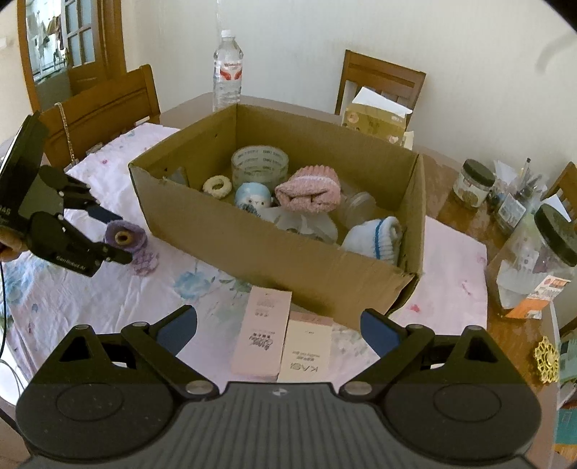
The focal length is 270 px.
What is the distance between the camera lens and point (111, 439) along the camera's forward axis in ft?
0.109

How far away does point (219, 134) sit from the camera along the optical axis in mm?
367

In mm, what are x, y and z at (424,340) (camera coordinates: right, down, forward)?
(48, 31, 76)

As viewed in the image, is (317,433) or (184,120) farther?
(184,120)

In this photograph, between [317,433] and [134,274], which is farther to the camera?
[134,274]

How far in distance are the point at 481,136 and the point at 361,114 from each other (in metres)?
0.957

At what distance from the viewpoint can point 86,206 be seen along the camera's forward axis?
0.264 meters

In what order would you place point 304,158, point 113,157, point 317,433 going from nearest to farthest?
point 317,433, point 304,158, point 113,157

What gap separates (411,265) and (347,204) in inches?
5.49

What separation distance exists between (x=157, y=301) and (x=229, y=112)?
11.23 inches

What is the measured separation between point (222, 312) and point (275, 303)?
2.36 inches

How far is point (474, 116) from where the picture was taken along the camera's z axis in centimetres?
89.3

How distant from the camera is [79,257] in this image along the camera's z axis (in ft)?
0.644

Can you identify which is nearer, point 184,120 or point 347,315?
point 347,315

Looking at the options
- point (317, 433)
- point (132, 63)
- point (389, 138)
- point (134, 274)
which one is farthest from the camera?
point (132, 63)

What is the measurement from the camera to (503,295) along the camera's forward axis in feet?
0.871

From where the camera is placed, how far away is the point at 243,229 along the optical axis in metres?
0.214

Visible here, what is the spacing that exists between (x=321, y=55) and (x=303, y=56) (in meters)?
0.094

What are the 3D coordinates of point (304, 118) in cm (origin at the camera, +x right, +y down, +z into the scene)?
(3.5, -18.1, 34.5)

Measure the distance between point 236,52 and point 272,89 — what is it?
96.0 cm

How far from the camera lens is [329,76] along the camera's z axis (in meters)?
1.120

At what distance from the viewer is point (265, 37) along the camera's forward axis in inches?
42.84

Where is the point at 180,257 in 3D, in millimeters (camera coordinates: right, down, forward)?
(-116, 12, 299)
